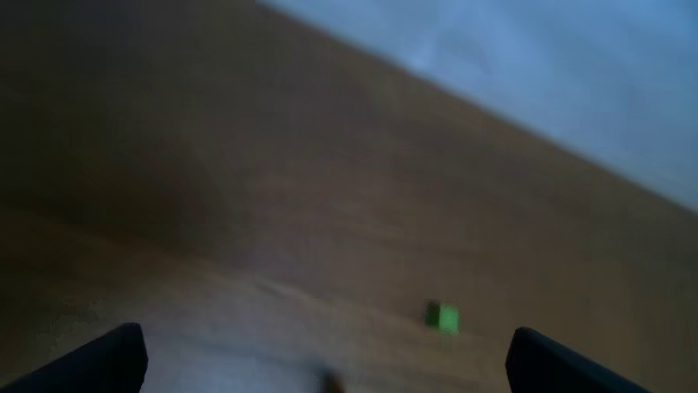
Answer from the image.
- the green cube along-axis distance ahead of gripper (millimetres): 288
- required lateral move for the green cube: right
